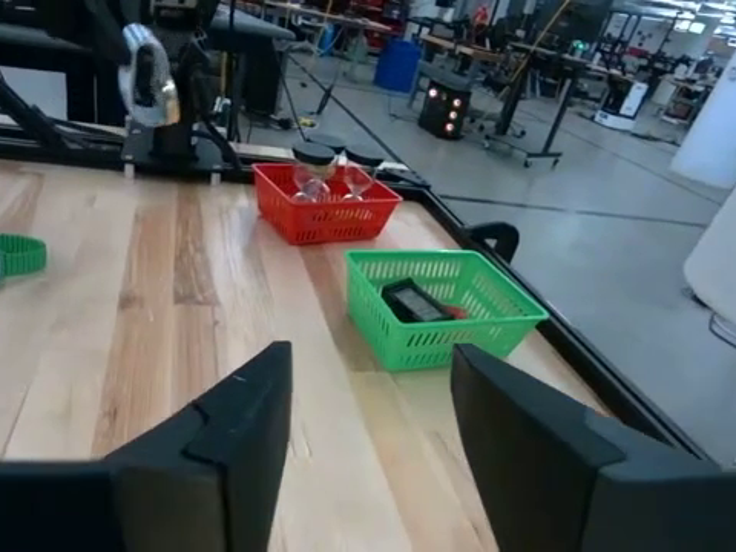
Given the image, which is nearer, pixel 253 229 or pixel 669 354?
pixel 253 229

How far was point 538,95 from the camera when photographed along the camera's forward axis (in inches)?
234.04

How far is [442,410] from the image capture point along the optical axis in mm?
388

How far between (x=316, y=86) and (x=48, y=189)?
5015mm

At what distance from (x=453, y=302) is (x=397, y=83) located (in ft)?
18.23

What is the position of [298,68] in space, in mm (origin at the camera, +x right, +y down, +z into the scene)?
(-753, -2219, 5280)

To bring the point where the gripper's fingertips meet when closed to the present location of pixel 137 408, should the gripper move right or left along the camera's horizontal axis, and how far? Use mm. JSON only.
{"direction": "left", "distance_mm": 151}

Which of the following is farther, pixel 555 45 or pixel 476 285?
pixel 555 45

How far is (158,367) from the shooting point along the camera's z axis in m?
0.35

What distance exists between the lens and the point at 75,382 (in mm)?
314

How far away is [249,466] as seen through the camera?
0.07 m

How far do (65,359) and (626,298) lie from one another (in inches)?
119.08

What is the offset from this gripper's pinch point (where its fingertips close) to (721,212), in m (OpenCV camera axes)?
(0.170, -0.050, 0.147)

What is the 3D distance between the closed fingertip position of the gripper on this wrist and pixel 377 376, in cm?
29.9

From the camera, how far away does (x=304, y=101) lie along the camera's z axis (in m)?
4.72

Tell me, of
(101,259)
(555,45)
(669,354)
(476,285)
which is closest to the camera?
(101,259)

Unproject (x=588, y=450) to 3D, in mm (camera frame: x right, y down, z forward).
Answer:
(27, 22, 64)

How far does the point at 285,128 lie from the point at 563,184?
2.49 m

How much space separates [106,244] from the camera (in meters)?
0.46

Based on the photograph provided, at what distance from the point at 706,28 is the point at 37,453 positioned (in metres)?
6.18

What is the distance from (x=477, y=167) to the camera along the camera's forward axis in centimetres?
442.9

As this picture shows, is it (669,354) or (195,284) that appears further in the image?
(669,354)

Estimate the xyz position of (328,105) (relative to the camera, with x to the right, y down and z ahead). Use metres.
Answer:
(-0.391, -1.671, 4.864)

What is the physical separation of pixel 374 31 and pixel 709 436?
472.1 cm

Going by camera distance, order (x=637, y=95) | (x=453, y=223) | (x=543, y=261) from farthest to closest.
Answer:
1. (x=637, y=95)
2. (x=543, y=261)
3. (x=453, y=223)

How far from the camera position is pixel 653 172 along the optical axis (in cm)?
545.1

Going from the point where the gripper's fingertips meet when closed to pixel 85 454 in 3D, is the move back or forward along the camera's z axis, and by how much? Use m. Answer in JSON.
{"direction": "forward", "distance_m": 0.163}
